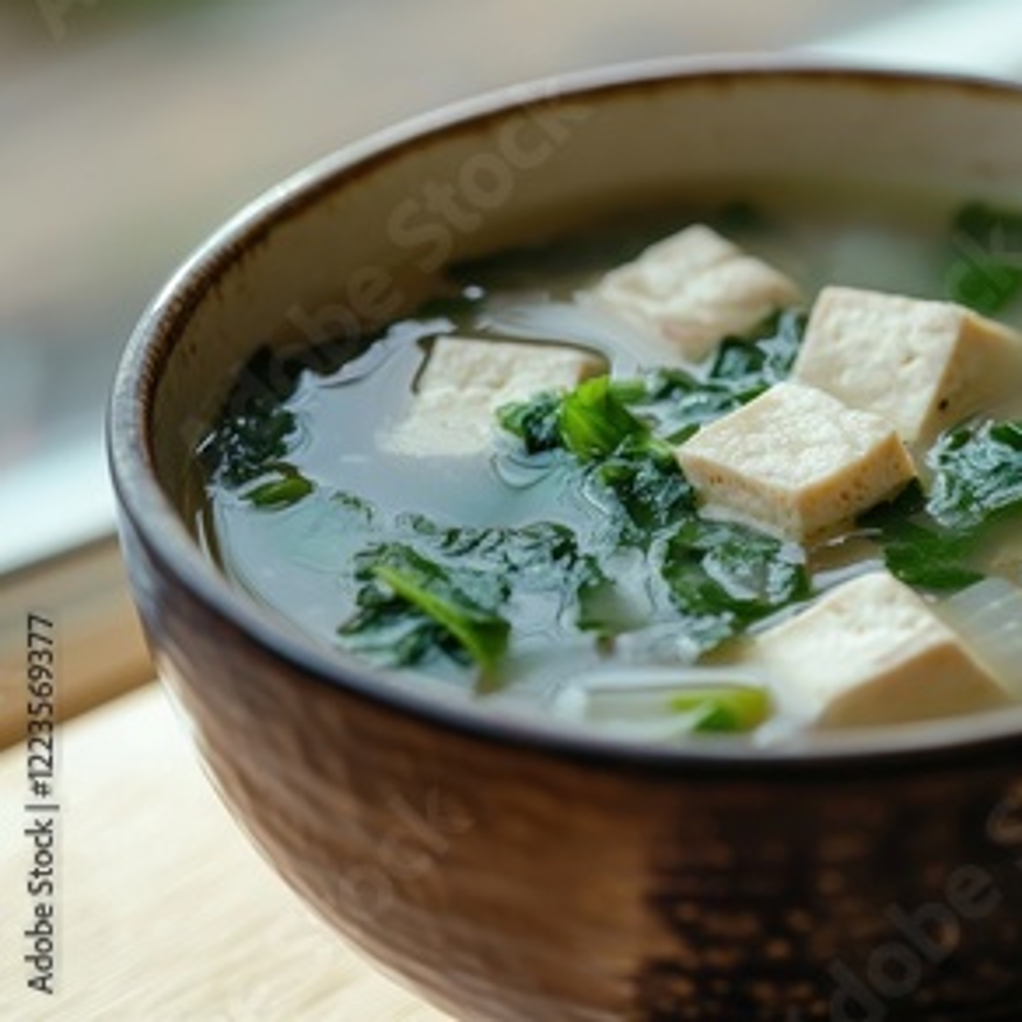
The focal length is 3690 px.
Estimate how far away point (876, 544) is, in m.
0.410
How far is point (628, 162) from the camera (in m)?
0.473
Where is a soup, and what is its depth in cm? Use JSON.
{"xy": [806, 470], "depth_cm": 40.7}
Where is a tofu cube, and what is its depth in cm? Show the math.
Location: (873, 659)
Opposite edges: (757, 642), (999, 684)
Size in the image = sqrt((999 - 757)^2 + (684 - 642)^2) = 246 px
Physical size: about 2.5 cm
Distance = focal length * physical size / size in the image = 3690 * 2.5 / 246 = 37.5 cm
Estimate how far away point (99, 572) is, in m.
0.514
